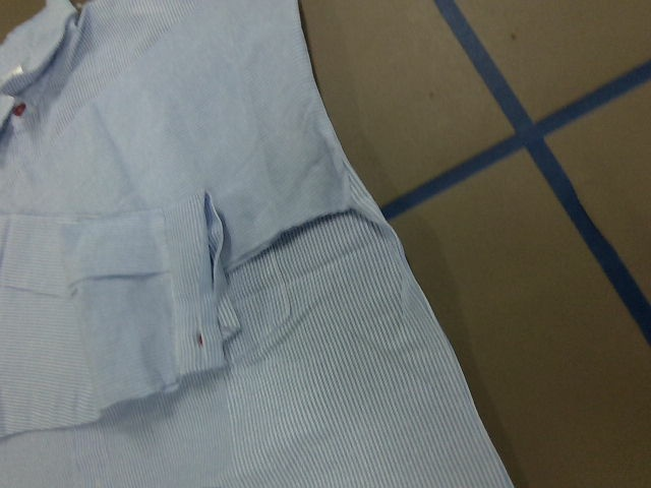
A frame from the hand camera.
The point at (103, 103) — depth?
344 millimeters
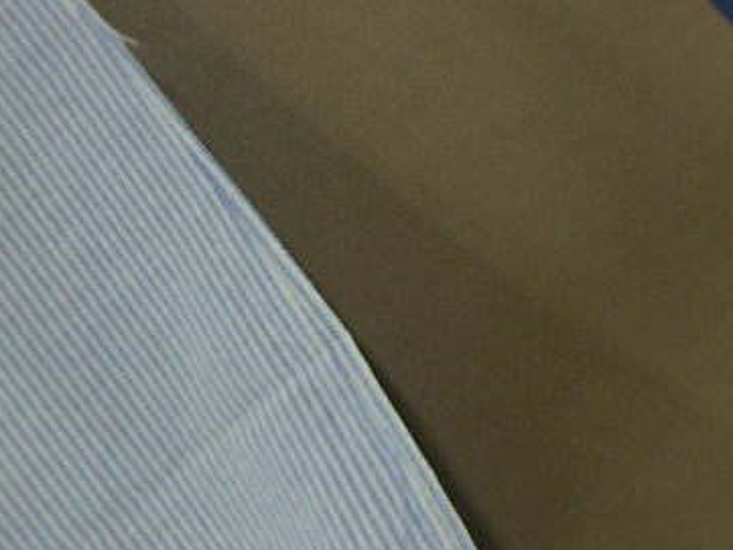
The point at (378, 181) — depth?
197 millimeters
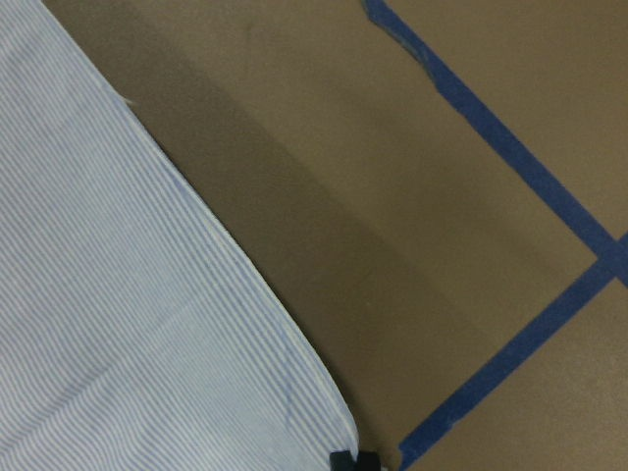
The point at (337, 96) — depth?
192 millimeters
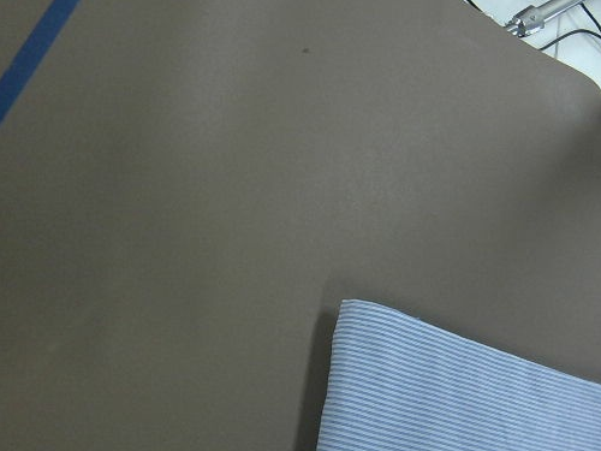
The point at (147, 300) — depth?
248 millimeters
